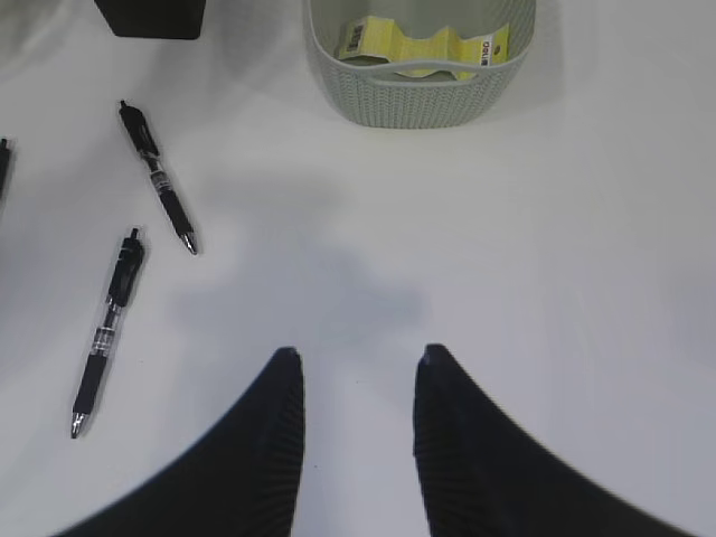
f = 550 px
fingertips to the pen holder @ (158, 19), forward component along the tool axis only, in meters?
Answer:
Around 0.39 m
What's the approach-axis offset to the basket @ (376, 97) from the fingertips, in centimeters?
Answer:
Around 29 cm
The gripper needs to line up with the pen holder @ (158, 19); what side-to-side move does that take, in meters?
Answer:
0.15 m left
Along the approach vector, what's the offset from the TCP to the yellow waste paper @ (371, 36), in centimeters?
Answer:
Around 37 cm
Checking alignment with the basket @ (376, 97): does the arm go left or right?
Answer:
Right
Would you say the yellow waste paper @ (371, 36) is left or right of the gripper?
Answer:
Right
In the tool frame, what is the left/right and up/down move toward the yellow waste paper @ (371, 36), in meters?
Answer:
0.02 m right; 0.04 m up
